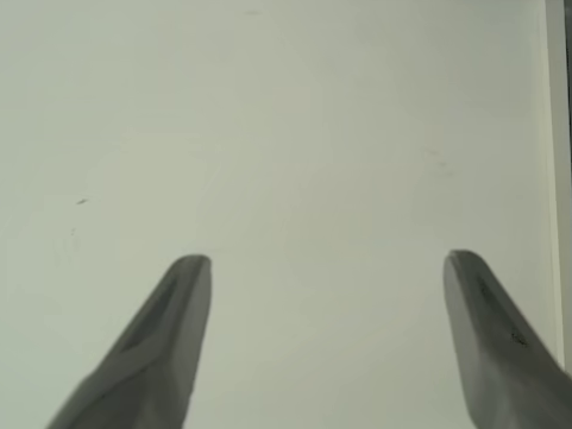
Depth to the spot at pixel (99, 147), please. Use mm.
Close to 610 mm.

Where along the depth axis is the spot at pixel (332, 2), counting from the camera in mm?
Around 607 mm.

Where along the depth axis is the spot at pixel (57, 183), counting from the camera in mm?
It's 611 mm away.

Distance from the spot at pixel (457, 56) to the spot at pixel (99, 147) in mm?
That's roughly 383 mm.

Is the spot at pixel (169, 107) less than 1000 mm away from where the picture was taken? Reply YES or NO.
YES.

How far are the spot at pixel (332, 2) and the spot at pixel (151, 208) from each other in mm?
My estimate is 282 mm.

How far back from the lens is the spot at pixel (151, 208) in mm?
I'd estimate 627 mm.

